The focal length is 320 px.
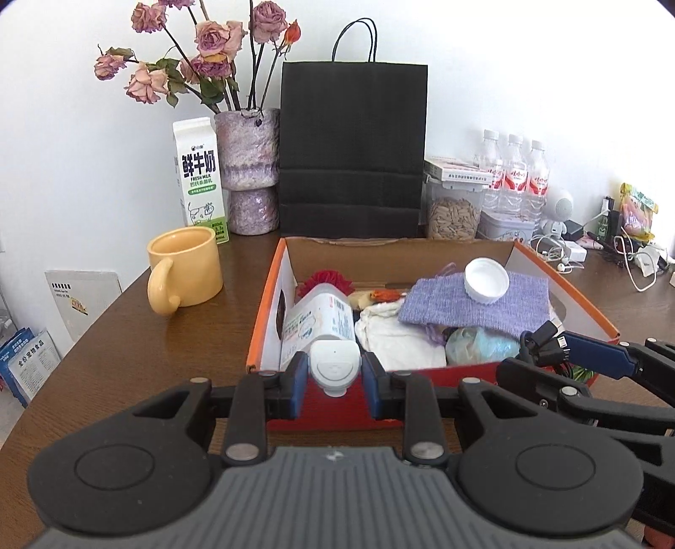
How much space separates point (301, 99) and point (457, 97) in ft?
1.06

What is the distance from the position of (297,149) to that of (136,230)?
1.693 ft

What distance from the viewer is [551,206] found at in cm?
57.2

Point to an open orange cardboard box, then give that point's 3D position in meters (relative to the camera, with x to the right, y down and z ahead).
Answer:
(270,296), at (-0.056, 0.012, 0.266)

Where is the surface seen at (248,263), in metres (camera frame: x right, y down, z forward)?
(-0.138, -0.029, 0.484)

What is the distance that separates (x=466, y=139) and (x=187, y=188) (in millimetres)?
553

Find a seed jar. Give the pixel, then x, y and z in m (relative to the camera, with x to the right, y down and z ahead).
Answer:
(454, 207), at (0.214, -0.135, 0.532)

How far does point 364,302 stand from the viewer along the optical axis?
29.4 centimetres

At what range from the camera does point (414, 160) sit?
1.645ft

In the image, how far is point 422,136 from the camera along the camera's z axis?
1.567 feet

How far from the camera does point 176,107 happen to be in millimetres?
564

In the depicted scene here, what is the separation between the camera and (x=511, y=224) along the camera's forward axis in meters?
0.52

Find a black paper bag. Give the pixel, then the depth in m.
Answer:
[353,148], 0.504 m

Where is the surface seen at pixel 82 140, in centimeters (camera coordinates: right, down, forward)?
(-69.9, -38.9, 58.9)

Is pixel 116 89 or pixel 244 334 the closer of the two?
pixel 244 334

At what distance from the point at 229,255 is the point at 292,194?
0.15 metres

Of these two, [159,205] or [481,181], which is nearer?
[481,181]

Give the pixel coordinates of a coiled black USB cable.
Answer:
(544, 338)

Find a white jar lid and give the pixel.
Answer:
(486, 280)

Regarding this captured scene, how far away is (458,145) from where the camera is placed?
22.92 inches

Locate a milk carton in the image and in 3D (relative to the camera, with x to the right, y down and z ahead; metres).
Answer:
(201,182), at (-0.231, -0.171, 0.486)

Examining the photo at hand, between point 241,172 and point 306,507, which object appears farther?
point 241,172

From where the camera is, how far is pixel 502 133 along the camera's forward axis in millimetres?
556
